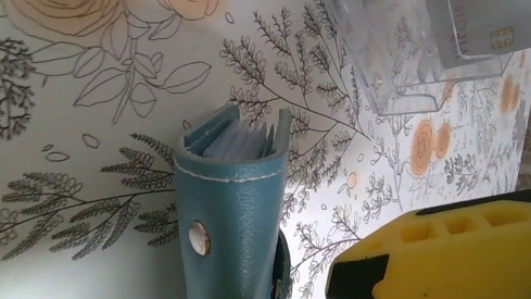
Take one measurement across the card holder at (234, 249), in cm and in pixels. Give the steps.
Actual size ≈ 1.9 cm
Edges: (179, 225), (278, 225)
Size in pixels = 278 − 179 = 99 px
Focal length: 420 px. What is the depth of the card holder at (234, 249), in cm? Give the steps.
Distance = focal length × actual size / size in pixels = 420 × 1.9 / 99 = 8.1 cm
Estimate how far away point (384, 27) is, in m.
0.221
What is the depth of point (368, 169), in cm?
23.7
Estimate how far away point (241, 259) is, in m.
0.078
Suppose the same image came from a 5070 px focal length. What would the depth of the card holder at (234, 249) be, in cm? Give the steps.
Distance = focal length × actual size / size in pixels = 5070 × 1.9 / 99 = 97.3 cm
